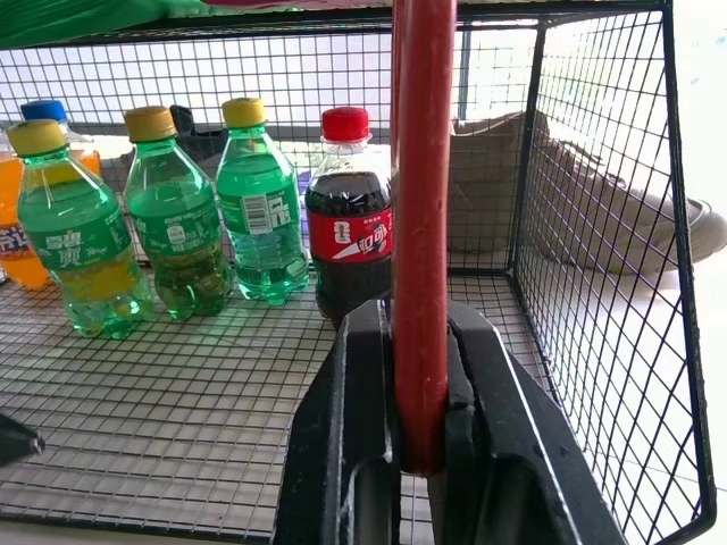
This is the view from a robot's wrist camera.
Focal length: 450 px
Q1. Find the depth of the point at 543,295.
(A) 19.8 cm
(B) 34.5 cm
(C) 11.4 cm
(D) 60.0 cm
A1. B

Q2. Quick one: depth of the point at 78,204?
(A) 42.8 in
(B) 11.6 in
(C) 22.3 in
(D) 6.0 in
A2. B

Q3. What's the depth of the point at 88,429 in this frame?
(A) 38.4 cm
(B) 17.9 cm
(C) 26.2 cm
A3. C

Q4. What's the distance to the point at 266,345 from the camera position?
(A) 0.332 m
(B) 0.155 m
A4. A

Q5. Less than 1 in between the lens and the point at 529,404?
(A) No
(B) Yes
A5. A

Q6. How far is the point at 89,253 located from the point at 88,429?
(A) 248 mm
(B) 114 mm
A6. B

